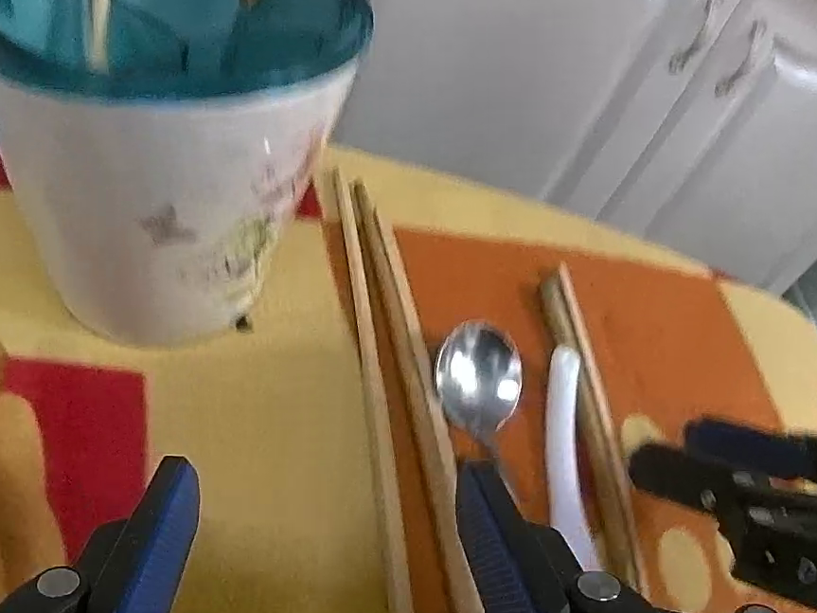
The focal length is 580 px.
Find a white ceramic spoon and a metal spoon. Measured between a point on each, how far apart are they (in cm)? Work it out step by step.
White ceramic spoon: pixel (568, 446), depth: about 21.5 cm
Metal spoon: pixel (478, 375), depth: about 20.9 cm
Gap across the image: about 5.0 cm
Depth gap = 21.5 - 20.9 = 0.6 cm
Distance = sqrt(gap across the image^2 + depth gap^2) = sqrt(5.0^2 + 0.6^2) = 5.0 cm
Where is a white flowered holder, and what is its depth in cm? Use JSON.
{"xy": [164, 190], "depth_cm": 13.6}
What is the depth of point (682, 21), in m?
0.442
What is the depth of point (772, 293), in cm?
76.8
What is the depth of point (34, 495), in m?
0.167
